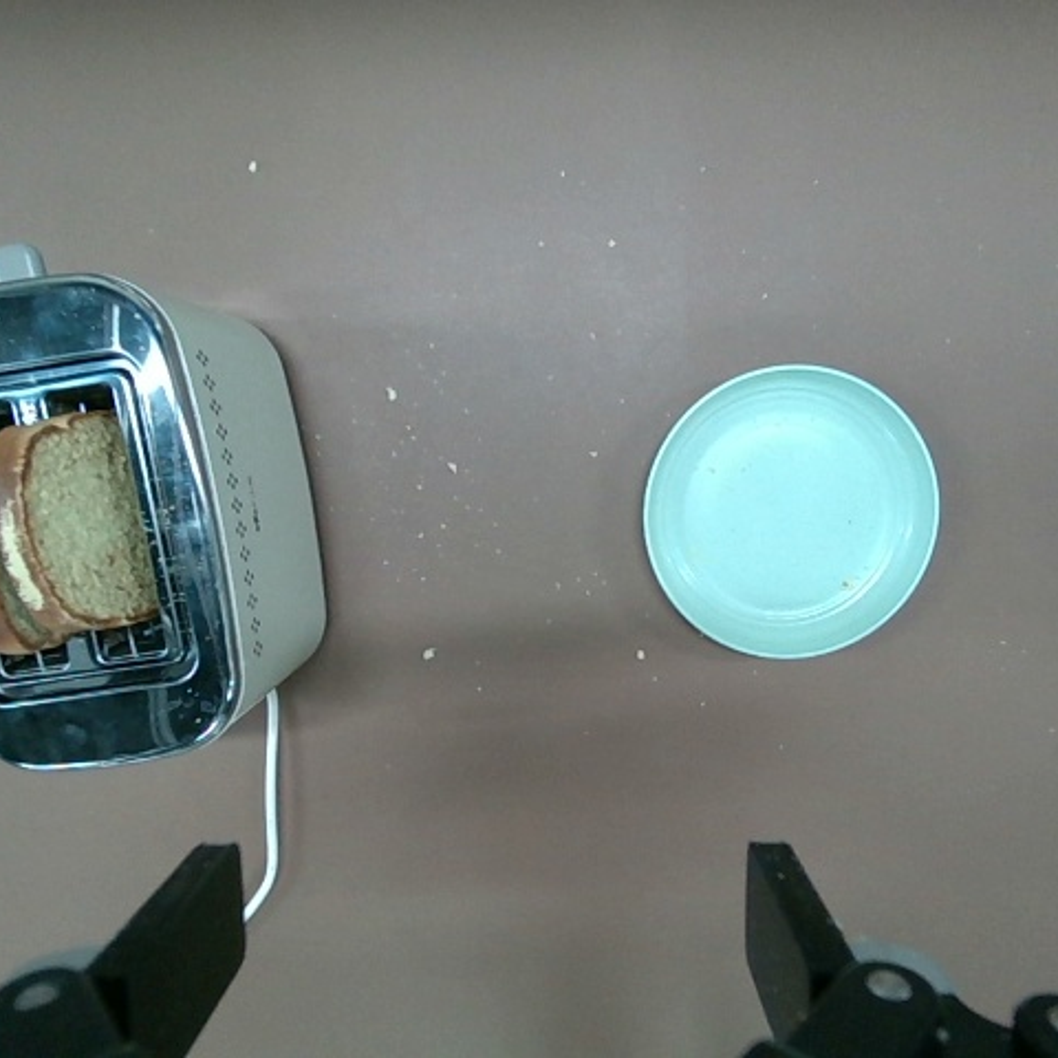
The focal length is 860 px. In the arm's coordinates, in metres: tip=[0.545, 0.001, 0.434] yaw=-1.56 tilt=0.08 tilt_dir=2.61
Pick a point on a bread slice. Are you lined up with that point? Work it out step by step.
Bread slice: at (62, 494)
Spot straight below the gripper: (562, 531)
Offset right in the image: about -0.228 m
Offset up in the image: about 0.049 m
Image right, in the arm's axes = (cos(yaw), sin(yaw)) = (cos(-1.56), sin(-1.56)) = (0.011, -1.000)
Image up, in the arm's axes = (-sin(yaw), cos(yaw)) = (1.000, 0.011)
Move = offset right * image right + offset up * image up = -0.228 * (0.011, -1.000) + 0.049 * (1.000, 0.011) = (0.046, 0.229) m
Target = tip + move = (0.545, 0.001) + (0.046, 0.229) = (0.591, 0.230) m
Length of the move = sqrt(0.046^2 + 0.229^2) = 0.234 m
Lined up (within 0.02 m)? 0.234 >= 0.02, so no
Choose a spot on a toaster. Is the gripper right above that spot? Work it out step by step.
Toaster: at (27, 347)
Spot straight below the gripper: (562, 531)
Offset right in the image: about -0.253 m
Offset up in the image: about 0.120 m
Image right, in the arm's axes = (cos(yaw), sin(yaw)) = (cos(-1.56), sin(-1.56)) = (0.011, -1.000)
Image up, in the arm's axes = (-sin(yaw), cos(yaw)) = (1.000, 0.011)
Move = offset right * image right + offset up * image up = -0.253 * (0.011, -1.000) + 0.120 * (1.000, 0.011) = (0.117, 0.254) m
Target = tip + move = (0.545, 0.001) + (0.117, 0.254) = (0.662, 0.255) m
Length of the move = sqrt(0.117^2 + 0.254^2) = 0.280 m
Lined up (within 0.02 m)? 0.280 >= 0.02, so no
